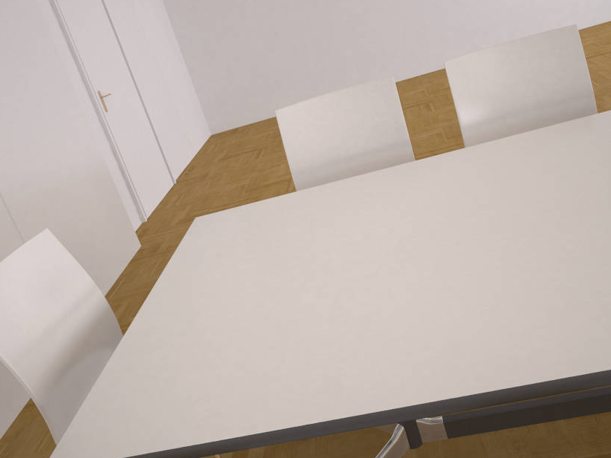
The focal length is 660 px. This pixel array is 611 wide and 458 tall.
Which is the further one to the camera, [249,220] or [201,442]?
[249,220]

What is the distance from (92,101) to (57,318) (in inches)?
123

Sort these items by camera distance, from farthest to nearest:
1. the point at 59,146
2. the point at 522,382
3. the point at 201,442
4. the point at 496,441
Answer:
the point at 59,146
the point at 496,441
the point at 201,442
the point at 522,382

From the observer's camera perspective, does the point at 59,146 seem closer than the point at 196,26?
Yes

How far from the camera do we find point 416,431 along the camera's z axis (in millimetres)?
1827

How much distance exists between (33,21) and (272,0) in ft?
10.7

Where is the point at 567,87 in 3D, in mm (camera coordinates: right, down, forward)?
(939, -510, 2372)

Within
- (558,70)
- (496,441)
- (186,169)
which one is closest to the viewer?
(496,441)

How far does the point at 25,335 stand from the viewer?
1.68 metres

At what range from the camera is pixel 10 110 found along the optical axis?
335cm

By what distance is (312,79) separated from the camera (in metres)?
6.85

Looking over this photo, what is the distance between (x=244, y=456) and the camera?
7.27 feet

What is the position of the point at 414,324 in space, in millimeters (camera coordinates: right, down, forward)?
(210, 185, 1288)

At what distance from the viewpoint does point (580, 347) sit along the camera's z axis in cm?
109

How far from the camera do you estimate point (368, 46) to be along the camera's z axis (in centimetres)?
667

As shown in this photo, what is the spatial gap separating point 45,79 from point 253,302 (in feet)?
9.14

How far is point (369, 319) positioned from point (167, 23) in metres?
5.96

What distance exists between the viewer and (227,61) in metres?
6.85

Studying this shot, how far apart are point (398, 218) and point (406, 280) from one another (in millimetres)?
350

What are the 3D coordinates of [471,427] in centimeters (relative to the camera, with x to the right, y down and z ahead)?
(45, 54, 181)

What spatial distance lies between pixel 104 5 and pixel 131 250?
7.05 feet

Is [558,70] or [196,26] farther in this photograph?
[196,26]

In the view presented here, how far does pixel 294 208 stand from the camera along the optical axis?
2087mm
